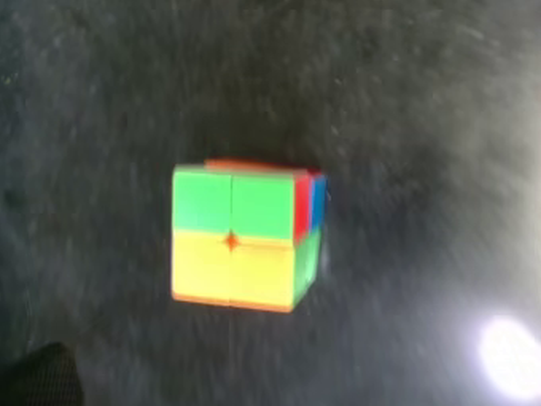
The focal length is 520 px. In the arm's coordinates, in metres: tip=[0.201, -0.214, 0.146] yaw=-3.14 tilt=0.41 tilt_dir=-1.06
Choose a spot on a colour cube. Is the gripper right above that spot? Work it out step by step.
Colour cube: at (247, 207)
Where the gripper would land: (398, 231)
Error right in the picture ≈ -0.056 m
Error up in the picture ≈ 0.015 m
Picture right, in the arm's axes = (cos(yaw), sin(yaw)) = (cos(-3.14), sin(-3.14)) = (-1.000, -0.002)
Picture up, in the arm's axes = (-sin(yaw), cos(yaw)) = (0.002, -1.000)
Move = error right × picture right + error up × picture up = -0.056 × (-1.000, -0.002) + 0.015 × (0.002, -1.000) = (0.056, -0.015) m
Target = tip + move = (0.201, -0.214) + (0.056, -0.015) = (0.257, -0.229) m
Length of the move = √(0.056² + (-0.015)²) = 0.058 m
Lined up (within 0.02 m)? 0.058 ≥ 0.02, so no
